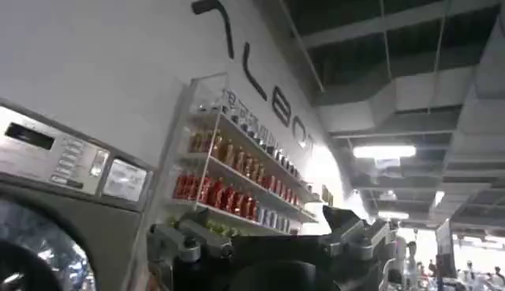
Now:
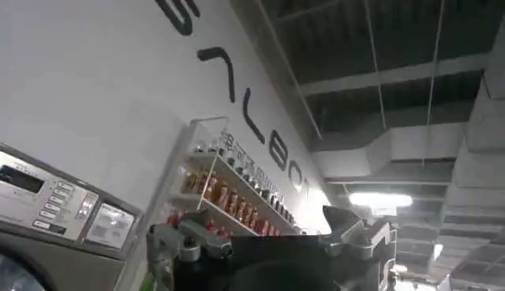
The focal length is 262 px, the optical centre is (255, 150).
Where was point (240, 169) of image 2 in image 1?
[244, 126]
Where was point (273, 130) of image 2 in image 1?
[275, 86]
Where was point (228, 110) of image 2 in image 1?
[227, 66]
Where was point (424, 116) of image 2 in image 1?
[432, 62]
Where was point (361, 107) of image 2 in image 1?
[366, 56]
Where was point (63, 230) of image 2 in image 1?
[80, 185]
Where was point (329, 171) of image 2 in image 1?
[333, 126]
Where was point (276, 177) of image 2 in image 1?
[280, 134]
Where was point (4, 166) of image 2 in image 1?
[12, 123]
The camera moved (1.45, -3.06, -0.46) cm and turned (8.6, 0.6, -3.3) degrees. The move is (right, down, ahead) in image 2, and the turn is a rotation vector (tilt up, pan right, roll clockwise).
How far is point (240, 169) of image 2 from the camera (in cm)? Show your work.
In image 1: (244, 126)
Lens distortion: small
With the camera's turn undone = (244, 126) rotated by (-8.6, -0.6, 3.3) degrees = (242, 165)
Disparity in y = 165 - 169 = -4 px, too small to triangulate
Depth by eye ≈ 207.9 cm
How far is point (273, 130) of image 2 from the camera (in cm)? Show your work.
In image 1: (275, 86)
Lens distortion: small
With the camera's turn undone = (275, 86) rotated by (-8.6, -0.6, 3.3) degrees = (274, 128)
Disparity in y = 128 - 130 = -2 px, too small to triangulate
Depth by eye ≈ 357.4 cm
